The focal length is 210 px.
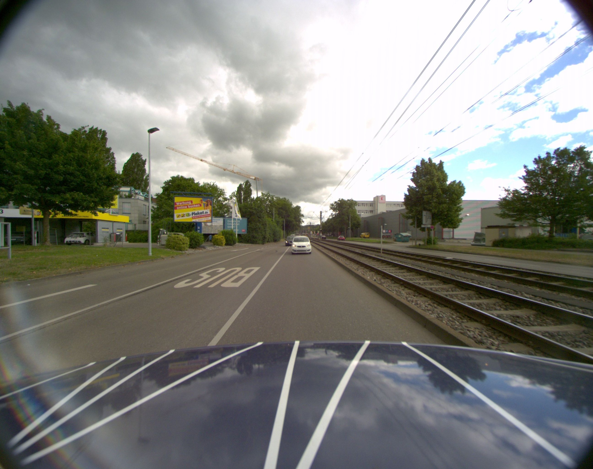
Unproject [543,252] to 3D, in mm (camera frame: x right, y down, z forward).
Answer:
(18186, 1184, 15404)

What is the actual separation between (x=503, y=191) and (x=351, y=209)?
52.3m

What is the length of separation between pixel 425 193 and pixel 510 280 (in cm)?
2174

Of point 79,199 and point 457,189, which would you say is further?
point 457,189

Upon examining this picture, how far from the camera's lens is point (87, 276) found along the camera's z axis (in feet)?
27.7

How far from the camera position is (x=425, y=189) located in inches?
1016

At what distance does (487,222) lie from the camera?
2871 cm

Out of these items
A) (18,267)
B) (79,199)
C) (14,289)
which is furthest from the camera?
(79,199)

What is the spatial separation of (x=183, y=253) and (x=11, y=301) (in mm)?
11269

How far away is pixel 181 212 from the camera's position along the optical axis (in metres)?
21.3

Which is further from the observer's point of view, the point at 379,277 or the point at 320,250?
the point at 320,250

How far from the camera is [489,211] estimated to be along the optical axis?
2839 cm

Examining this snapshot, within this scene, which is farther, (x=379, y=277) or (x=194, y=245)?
(x=194, y=245)

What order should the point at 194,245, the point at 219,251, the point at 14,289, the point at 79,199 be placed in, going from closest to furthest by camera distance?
the point at 14,289, the point at 79,199, the point at 194,245, the point at 219,251

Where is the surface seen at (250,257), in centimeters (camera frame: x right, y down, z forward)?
(-362, 162, 1611)

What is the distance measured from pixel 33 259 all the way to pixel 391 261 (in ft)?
55.2

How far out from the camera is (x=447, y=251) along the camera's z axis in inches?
851

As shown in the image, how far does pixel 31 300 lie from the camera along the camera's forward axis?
5.60 meters

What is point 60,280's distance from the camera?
295 inches

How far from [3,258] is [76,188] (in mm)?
5409

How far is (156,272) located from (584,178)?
30.9m

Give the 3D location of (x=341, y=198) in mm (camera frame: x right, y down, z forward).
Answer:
(14884, -12903, 71196)

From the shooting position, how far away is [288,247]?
27.9 metres
